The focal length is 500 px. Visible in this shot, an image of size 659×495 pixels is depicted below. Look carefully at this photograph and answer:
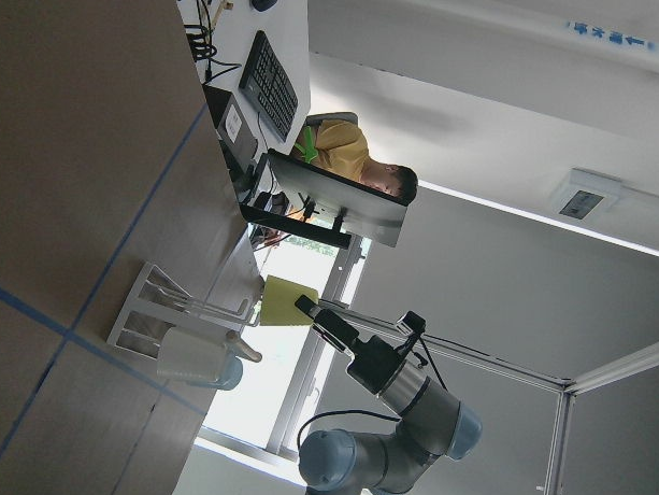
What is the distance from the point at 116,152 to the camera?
60.4 centimetres

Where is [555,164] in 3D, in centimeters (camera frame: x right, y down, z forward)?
(111.5, -41.2, 247.5)

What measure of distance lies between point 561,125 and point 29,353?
7.413 ft

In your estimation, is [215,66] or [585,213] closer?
[215,66]

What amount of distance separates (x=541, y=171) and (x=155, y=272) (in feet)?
7.445

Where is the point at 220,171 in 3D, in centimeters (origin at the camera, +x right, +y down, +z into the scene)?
(-20.1, -14.0, 92.7)

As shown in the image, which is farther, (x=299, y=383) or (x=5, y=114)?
(x=299, y=383)

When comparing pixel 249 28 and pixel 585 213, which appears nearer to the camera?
pixel 249 28

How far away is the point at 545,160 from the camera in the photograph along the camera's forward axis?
8.109 ft

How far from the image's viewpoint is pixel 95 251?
2.037 ft

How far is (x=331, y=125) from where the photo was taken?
7.599 feet

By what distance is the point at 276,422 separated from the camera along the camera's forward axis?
2.669m

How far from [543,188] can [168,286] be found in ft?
7.676

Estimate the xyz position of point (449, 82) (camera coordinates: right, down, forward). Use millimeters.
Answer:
(546, -748, 2276)

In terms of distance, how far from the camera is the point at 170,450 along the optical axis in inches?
44.61

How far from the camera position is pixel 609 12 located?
7.268ft

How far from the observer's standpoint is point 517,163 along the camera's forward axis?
2560mm

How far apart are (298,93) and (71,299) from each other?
1157 mm

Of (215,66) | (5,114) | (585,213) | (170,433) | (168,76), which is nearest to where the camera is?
(5,114)

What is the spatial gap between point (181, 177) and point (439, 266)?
2199mm

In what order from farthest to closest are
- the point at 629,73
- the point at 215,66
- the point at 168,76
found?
the point at 629,73, the point at 215,66, the point at 168,76

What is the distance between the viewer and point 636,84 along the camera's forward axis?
222.9 centimetres

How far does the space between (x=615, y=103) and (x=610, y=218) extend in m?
0.700
